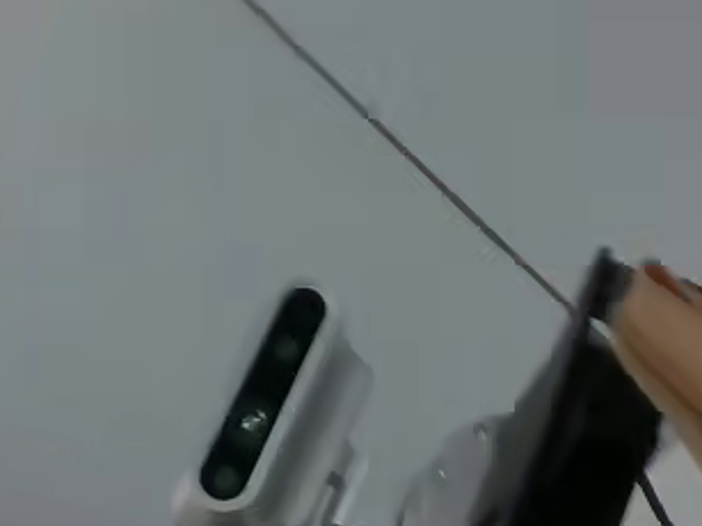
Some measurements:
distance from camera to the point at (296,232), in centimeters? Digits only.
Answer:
81.3
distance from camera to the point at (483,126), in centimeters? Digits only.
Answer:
80.2
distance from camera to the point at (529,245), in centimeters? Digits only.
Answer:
82.2
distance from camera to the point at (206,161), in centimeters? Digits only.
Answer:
79.9
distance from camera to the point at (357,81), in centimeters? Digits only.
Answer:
79.1
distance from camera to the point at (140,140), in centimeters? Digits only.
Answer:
79.4
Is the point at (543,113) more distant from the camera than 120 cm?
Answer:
no
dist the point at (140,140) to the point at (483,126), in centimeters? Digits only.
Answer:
19.9
